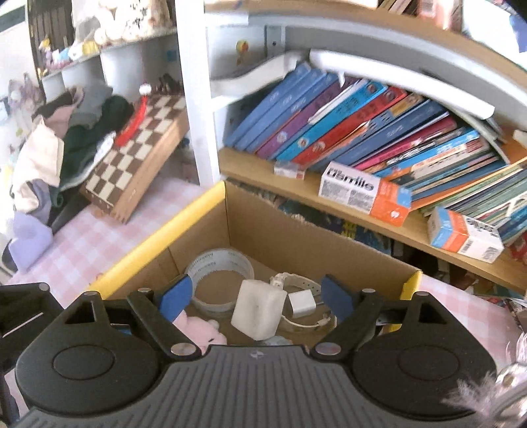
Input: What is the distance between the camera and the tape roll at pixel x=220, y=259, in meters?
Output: Roughly 0.313 meters
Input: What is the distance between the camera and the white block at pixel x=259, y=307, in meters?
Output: Roughly 0.225 meters
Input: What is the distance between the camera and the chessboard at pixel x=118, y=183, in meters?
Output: Roughly 0.383 meters
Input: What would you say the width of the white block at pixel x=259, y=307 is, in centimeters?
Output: Roughly 4.7 centimeters
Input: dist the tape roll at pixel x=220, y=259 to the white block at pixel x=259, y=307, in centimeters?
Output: Roughly 10.5 centimeters
